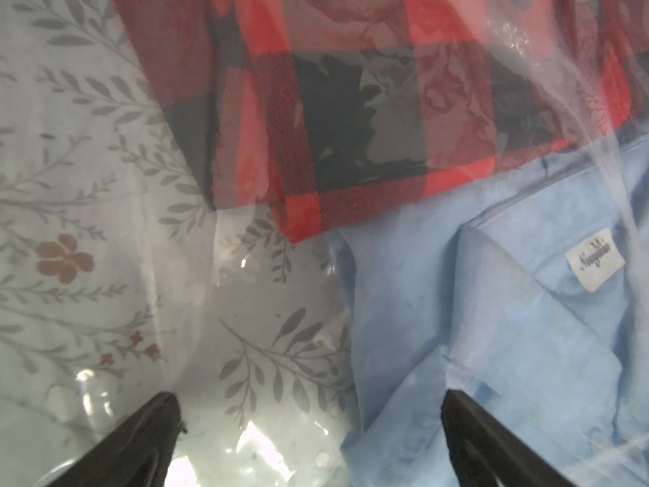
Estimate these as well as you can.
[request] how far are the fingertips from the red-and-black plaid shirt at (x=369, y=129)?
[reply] About 9 centimetres
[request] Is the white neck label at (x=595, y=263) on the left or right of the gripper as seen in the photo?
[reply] Right
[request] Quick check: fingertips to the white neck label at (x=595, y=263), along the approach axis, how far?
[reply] About 5 centimetres
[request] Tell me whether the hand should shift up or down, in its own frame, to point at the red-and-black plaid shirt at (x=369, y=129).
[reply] Up
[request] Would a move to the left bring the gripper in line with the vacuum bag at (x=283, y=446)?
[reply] Yes
